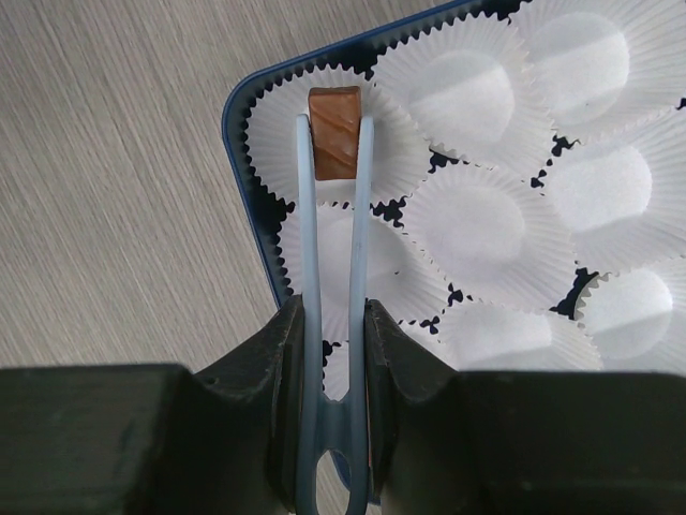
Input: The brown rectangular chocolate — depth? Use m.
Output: The depth of the brown rectangular chocolate is 0.151 meters.
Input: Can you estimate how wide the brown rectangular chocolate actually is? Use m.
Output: To fit around the brown rectangular chocolate, the fingers should spread 0.017 meters.
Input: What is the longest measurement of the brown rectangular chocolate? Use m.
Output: Tip to tip, the brown rectangular chocolate measures about 0.032 meters.
